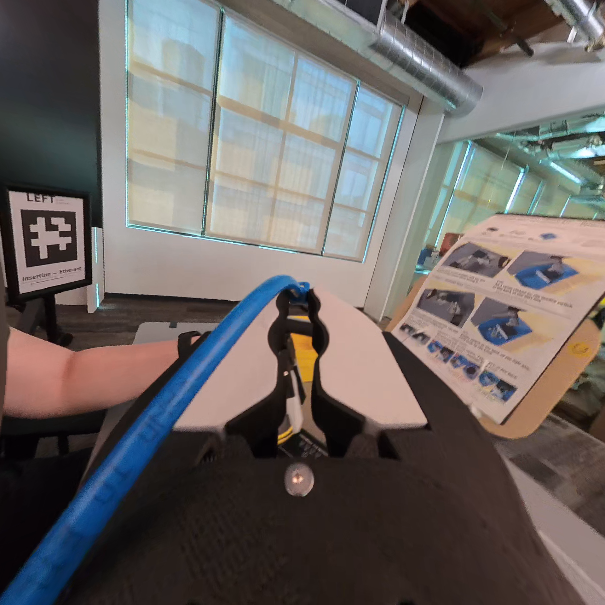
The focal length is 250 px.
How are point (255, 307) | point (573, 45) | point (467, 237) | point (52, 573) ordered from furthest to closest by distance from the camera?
point (573, 45) → point (467, 237) → point (255, 307) → point (52, 573)

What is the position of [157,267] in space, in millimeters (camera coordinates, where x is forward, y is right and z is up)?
(2711, -1550, 372)

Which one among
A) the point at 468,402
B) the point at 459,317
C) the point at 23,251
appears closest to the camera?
the point at 468,402

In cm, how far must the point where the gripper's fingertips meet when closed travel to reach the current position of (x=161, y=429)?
9.8

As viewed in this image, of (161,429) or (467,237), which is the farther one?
(467,237)

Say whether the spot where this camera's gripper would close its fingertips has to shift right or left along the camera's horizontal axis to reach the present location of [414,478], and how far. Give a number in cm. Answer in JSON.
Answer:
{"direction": "right", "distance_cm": 2.4}

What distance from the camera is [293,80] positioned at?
270.8 cm

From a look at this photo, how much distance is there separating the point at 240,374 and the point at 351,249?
3800 millimetres

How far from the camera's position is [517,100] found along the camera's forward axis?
8.014ft

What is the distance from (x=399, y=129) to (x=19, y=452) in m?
4.195

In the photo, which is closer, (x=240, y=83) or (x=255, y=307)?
(x=255, y=307)

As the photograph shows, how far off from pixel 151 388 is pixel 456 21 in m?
4.298

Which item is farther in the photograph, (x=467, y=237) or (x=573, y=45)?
(x=573, y=45)

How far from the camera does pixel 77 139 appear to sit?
1112 millimetres

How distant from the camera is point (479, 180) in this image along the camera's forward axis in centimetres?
423.6

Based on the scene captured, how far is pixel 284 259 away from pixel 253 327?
325.1cm

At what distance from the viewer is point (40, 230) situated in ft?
2.265

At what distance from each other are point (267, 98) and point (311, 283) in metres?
2.134

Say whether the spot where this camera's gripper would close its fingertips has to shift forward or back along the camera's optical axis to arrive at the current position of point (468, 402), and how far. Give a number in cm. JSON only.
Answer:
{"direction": "forward", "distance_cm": 30.9}

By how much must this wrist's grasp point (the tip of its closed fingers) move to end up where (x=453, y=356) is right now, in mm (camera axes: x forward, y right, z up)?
(366, 306, -116)

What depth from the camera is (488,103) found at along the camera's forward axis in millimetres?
2680

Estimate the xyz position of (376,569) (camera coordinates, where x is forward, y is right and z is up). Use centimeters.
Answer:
(4.0, 1.1, -4.2)

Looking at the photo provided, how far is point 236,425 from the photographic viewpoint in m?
0.065

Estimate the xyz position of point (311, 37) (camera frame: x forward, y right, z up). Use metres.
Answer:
(2.557, 0.094, 2.665)

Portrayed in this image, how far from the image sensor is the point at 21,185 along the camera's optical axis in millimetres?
622

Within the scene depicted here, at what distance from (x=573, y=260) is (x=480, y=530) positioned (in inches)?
23.45

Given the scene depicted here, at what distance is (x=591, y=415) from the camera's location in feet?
6.600
